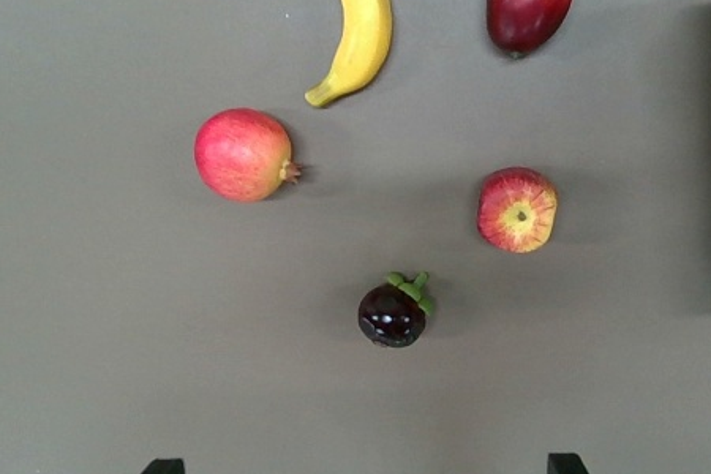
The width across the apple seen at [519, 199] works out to 0.060 metres.
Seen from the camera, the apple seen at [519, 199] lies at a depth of 0.483 metres.
